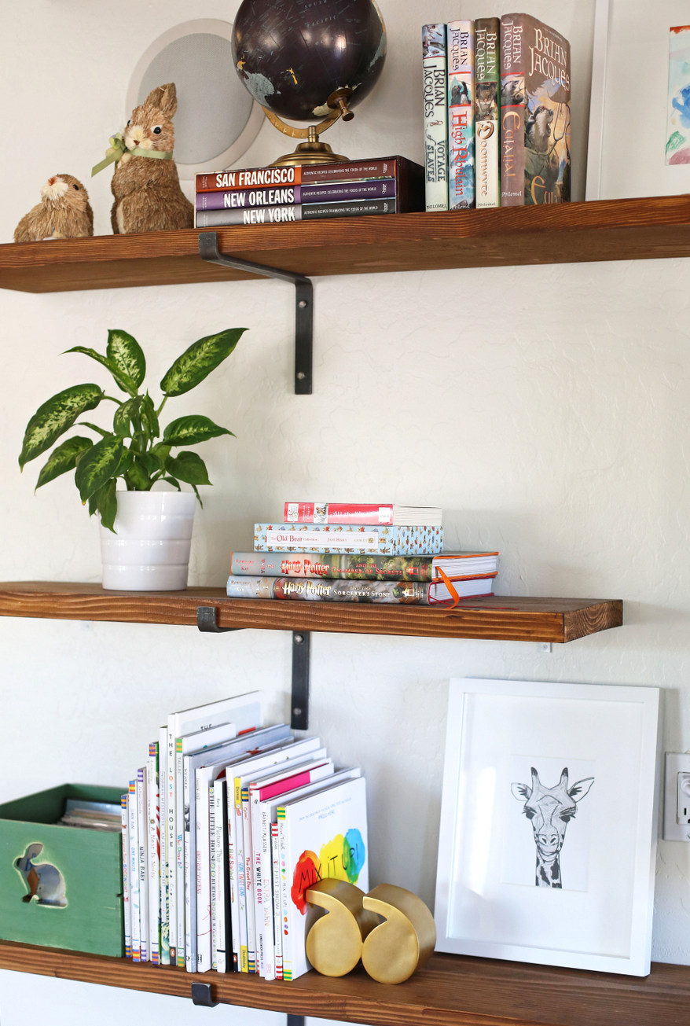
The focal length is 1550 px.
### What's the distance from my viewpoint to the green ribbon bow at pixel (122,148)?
Approx. 1.91 meters

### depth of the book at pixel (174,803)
Approx. 1.78 meters

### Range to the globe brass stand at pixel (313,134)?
Approx. 1.85 meters

